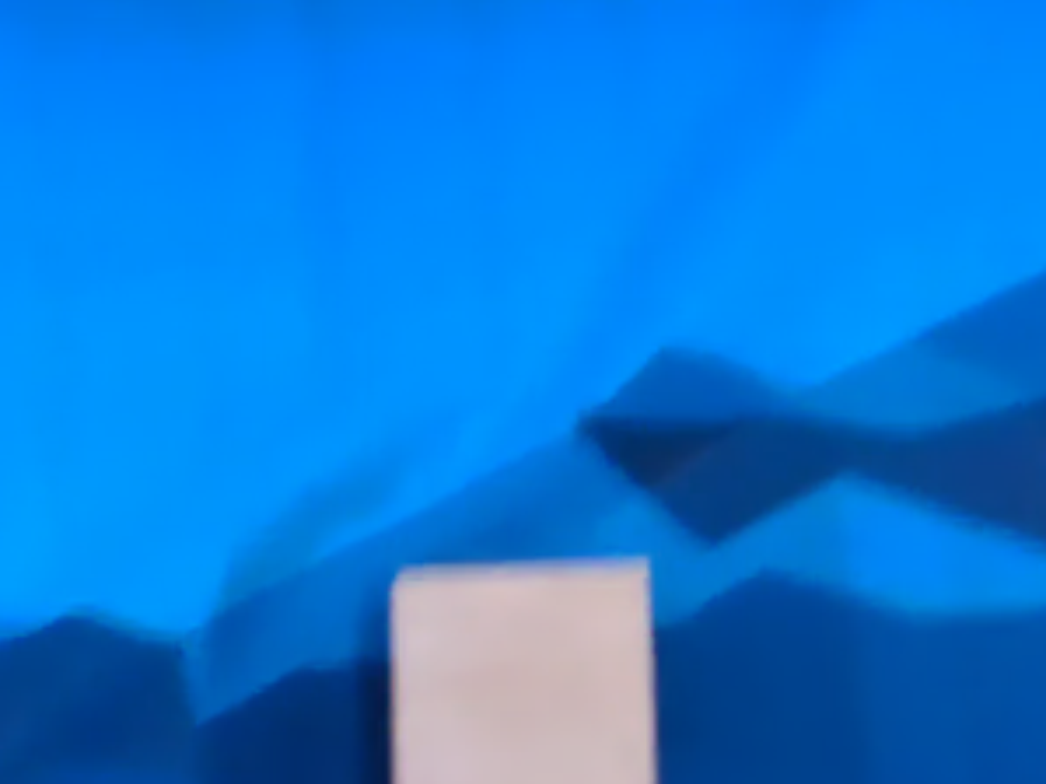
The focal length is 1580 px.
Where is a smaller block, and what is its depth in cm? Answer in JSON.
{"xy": [519, 638], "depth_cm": 37.5}
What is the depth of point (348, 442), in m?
0.433
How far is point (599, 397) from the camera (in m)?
0.432
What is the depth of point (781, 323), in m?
0.432
